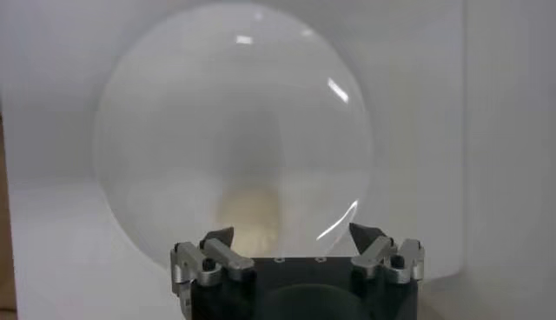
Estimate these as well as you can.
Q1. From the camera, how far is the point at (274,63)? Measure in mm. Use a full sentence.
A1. Relative to the camera, the point at (274,63) sits at a depth of 340 mm.

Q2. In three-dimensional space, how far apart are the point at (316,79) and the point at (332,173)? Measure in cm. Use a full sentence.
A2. A string stretched from the point at (316,79) to the point at (332,173) would measure 12.0 cm.

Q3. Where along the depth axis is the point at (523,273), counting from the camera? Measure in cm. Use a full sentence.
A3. Measured from the camera, the point at (523,273) is 38.6 cm away.

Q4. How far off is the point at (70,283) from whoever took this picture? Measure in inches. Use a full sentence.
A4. The estimated depth of the point at (70,283) from the camera is 11.5 in.

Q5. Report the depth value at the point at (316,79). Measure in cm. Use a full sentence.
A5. The z-distance from the camera to the point at (316,79) is 35.5 cm.

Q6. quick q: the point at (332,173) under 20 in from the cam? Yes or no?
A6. yes

